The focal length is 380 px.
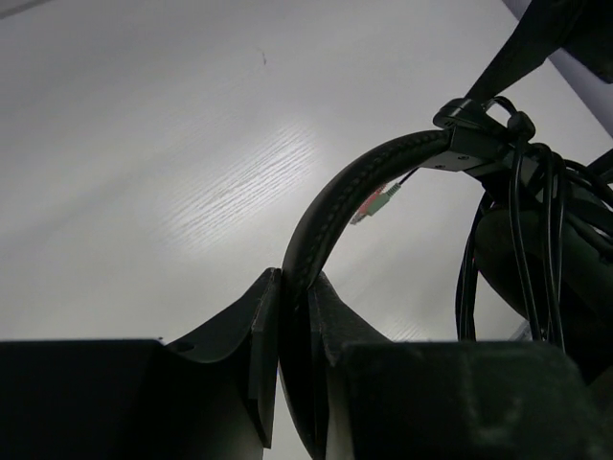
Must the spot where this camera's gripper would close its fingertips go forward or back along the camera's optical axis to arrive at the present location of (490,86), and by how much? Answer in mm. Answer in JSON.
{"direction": "forward", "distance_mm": 67}

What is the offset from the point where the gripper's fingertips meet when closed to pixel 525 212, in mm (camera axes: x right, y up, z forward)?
(102, 27, 17)

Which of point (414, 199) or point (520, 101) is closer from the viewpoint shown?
point (414, 199)

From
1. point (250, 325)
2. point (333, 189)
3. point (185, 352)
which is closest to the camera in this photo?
point (185, 352)

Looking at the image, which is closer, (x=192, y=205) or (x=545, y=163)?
(x=545, y=163)

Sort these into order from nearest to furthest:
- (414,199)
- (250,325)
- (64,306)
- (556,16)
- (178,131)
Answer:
(250,325) < (556,16) < (64,306) < (178,131) < (414,199)

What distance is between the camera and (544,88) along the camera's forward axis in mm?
636

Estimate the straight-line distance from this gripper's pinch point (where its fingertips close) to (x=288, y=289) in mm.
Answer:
26

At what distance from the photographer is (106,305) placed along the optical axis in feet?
1.285

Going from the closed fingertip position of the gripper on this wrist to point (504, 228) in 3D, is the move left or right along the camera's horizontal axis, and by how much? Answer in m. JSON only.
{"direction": "right", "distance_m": 0.097}

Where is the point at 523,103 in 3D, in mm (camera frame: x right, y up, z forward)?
(355, 219, 615)

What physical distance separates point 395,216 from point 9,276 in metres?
0.444

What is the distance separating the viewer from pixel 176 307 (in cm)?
41.0

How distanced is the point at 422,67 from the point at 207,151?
35.7 centimetres

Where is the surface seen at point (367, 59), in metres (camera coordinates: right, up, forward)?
(0.085, 0.258, 0.548)

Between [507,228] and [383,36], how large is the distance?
0.493 m

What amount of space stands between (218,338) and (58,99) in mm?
468

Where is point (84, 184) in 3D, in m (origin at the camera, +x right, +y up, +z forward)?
(-0.248, 0.056, 0.411)

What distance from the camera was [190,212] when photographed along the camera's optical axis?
17.12 inches

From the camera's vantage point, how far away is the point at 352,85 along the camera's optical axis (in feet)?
1.744

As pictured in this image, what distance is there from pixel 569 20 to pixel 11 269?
1.654 ft

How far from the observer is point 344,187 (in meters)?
0.133

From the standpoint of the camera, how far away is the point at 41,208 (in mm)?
394

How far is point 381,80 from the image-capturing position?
54.7 centimetres

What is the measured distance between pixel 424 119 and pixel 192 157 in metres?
0.337

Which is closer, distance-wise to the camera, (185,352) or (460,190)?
(185,352)

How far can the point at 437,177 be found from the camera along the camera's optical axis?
53.8cm
